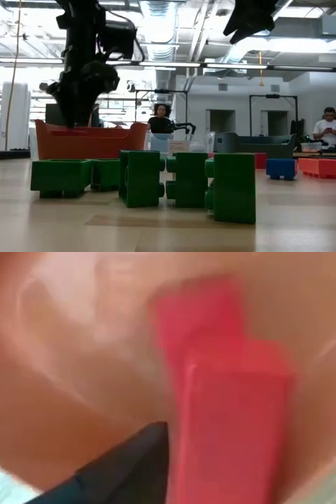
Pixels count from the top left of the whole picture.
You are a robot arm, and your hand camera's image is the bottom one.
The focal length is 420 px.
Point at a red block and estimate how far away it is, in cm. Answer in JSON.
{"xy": [225, 450], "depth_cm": 12.2}
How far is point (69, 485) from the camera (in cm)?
7.1
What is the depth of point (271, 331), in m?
0.172
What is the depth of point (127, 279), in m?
0.159
